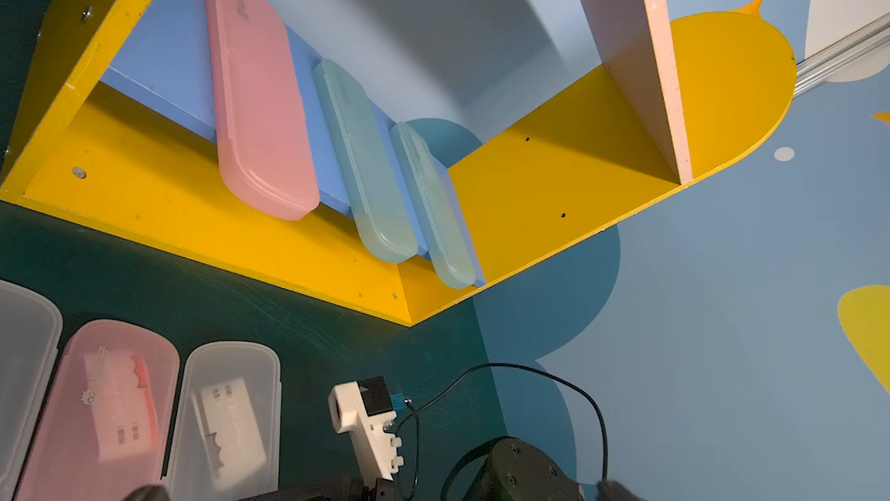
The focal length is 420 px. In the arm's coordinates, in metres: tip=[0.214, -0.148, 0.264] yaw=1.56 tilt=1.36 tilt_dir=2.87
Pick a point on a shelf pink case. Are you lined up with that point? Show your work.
Shelf pink case: at (266, 164)
Going straight down, the gripper lands: below the picture
Offset right in the picture ≈ -0.004 m
Offset up in the picture ≈ 0.199 m
Picture right, in the arm's axes = (cos(yaw), sin(yaw)) = (cos(1.56), sin(1.56)) = (0.011, 1.000)
Picture up, in the arm's axes = (-sin(yaw), cos(yaw)) = (-1.000, 0.011)
Move = offset right × picture right + offset up × picture up = -0.004 × (0.011, 1.000) + 0.199 × (-1.000, 0.011) = (-0.199, -0.002) m
Target = tip + move = (0.214, -0.148) + (-0.199, -0.002) = (0.015, -0.150) m
Length of the move = √((-0.199)² + (-0.002)²) = 0.199 m
Lined up (within 0.02 m)? 0.199 ≥ 0.02, so no
